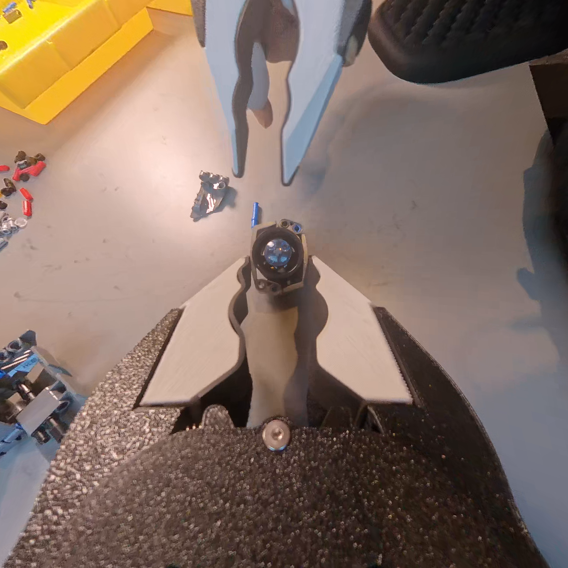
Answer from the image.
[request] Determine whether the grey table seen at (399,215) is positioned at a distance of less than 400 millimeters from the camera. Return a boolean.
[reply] True
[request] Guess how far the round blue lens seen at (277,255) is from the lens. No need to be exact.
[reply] The distance from the camera to the round blue lens seen at (277,255) is 139 millimeters.
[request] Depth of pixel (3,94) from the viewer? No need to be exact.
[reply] In camera coordinates, pixel (3,94) has a depth of 211 millimeters.
